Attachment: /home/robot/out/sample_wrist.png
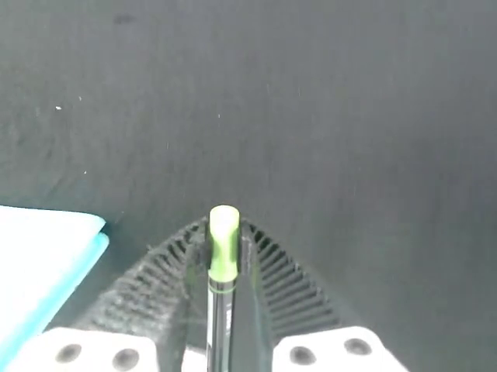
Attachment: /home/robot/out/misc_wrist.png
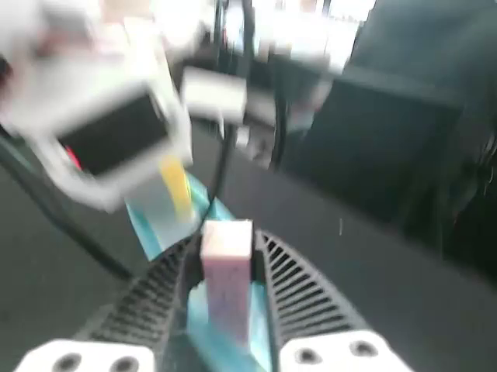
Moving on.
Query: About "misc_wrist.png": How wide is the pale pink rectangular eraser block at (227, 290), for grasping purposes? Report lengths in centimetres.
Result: 1.6 centimeters
